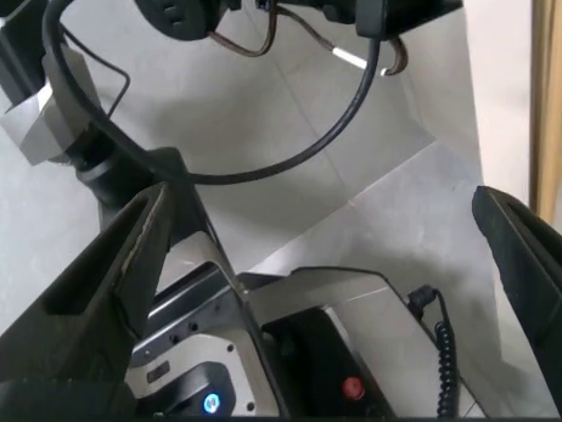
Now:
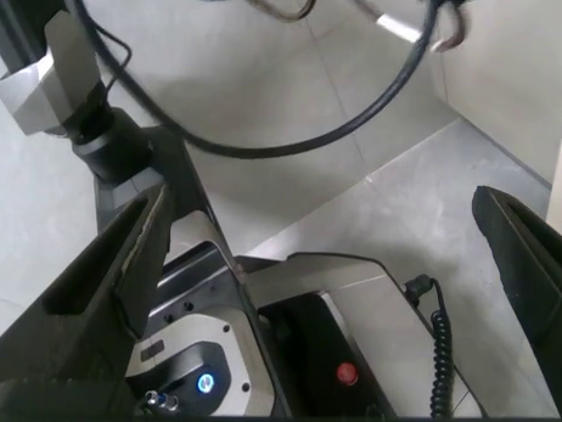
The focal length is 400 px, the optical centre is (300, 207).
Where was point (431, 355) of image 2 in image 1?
[436, 366]
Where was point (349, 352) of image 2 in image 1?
[355, 365]
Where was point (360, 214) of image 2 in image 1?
[364, 223]
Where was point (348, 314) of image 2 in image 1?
[351, 328]
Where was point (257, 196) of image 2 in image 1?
[260, 212]
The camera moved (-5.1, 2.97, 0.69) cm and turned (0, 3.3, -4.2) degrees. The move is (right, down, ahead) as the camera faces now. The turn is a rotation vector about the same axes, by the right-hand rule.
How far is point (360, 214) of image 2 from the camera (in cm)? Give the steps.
In image 1: (364, 223)
Lens distortion: small
With the camera's turn undone = (364, 223) rotated by (0, -3.3, 4.2) degrees = (339, 227)
Disparity in x = 339 - 360 = -21 px
Pixels from centre = 339 - 300 = 39 px
Depth = (focal length * move right - pixels from centre * move ahead) / disparity = (400 * (-5.1) - 39 * 0.69) / (-21) = (-2040 - 26.91) / (-21) = -2066.91 / (-21) = 98.4 cm
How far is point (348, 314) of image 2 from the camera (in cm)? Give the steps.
In image 1: (351, 328)
Lens distortion: small
With the camera's turn undone = (351, 328) rotated by (0, -3.3, 4.2) degrees = (319, 330)
Disparity in x = 319 - 348 = -29 px
Pixels from centre = 319 - 300 = 19 px
Depth = (focal length * move right - pixels from centre * move ahead) / disparity = (400 * (-5.1) - 19 * 0.69) / (-29) = (-2040 - 13.11) / (-29) = -2053.11 / (-29) = 70.8 cm
